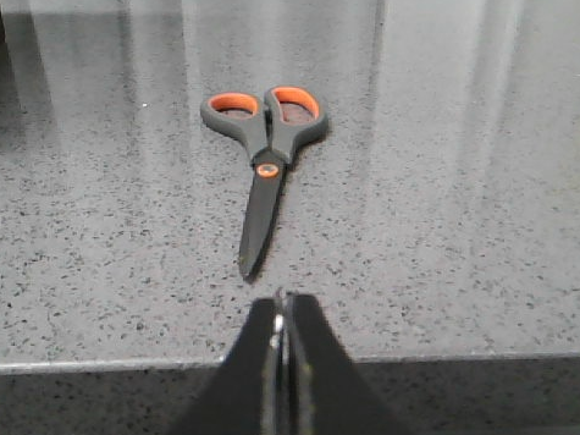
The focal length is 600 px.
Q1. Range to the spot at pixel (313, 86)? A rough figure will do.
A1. 17 inches

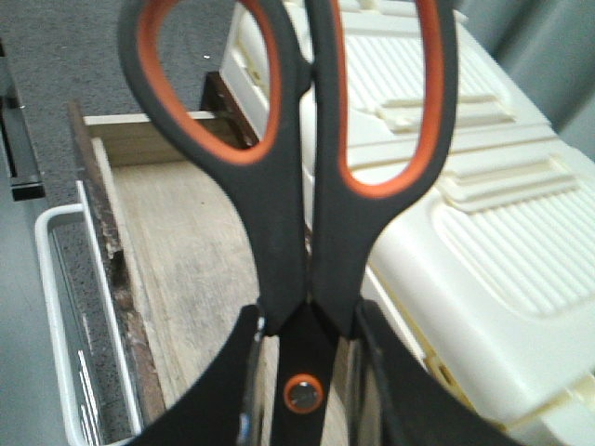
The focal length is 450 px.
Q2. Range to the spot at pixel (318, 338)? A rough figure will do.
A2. 5 inches

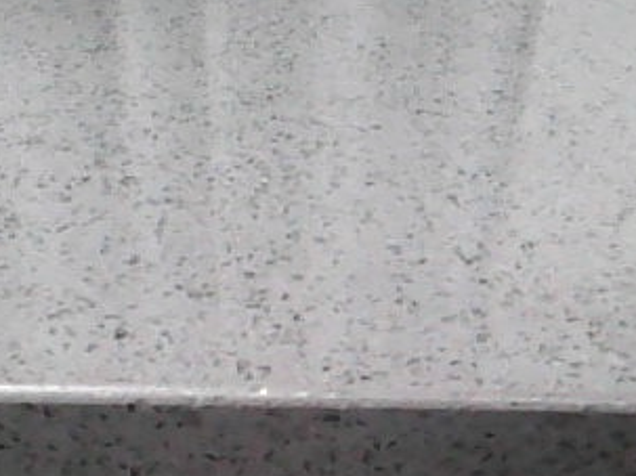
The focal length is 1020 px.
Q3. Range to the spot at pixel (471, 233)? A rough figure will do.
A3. 10 inches

